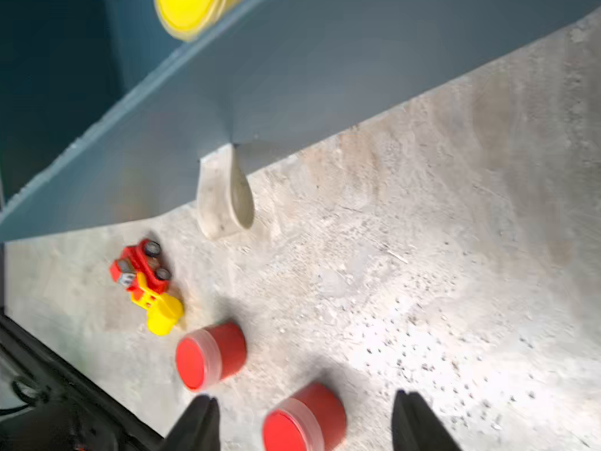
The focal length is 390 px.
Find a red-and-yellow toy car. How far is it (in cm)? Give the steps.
Pixel: (137, 270)
Edges: (126, 247), (178, 320)
Size in the image = sqrt((178 - 126)**2 + (320 - 247)**2) = 90 px
Real size ~ 6.8 cm
Distance = focal length * real size / size in the image = 390 * 6.8 / 90 = 29.5 cm
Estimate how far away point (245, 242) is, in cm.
24.5
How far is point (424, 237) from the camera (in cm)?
17.5
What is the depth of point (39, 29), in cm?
17.0
